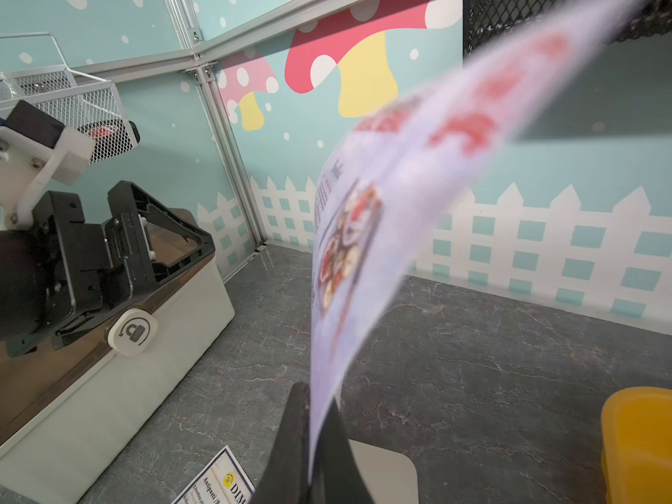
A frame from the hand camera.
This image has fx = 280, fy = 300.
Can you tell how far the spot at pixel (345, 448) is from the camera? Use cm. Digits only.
6.8
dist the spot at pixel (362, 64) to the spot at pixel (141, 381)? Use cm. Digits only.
53.2
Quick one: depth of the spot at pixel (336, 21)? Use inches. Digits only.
16.4
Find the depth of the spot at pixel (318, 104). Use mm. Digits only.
502
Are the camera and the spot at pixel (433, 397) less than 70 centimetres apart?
yes
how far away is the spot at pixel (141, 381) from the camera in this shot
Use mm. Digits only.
360
